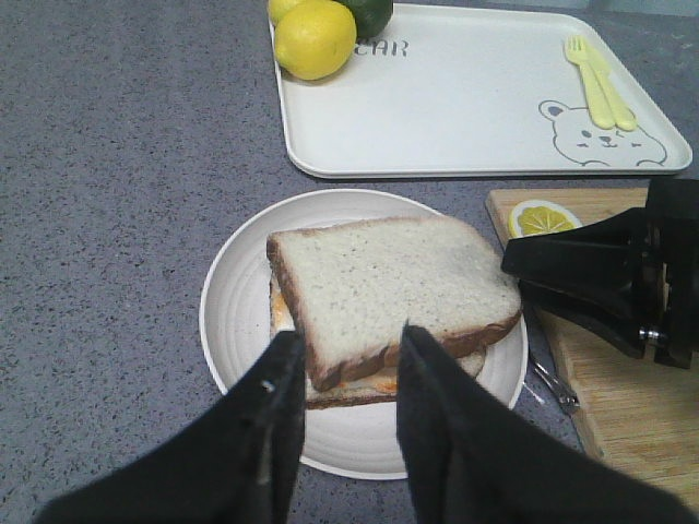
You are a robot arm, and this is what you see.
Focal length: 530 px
i need the depth for the grey speckled tabletop at (121, 197)
Answer in cm.
38.5 centimeters
i need the depth for the white rectangular tray at (459, 109)
Answer in cm.
51.0 centimeters
i need the depth for the lemon slice at (543, 216)
Answer in cm.
40.6 centimeters
i need the depth for pixel (553, 344)
Answer in cm.
35.0 centimeters
i need the depth for the top slice at (393, 286)
Answer in cm.
30.7 centimeters
i need the depth for pixel (474, 321)
Answer in cm.
30.4 centimeters
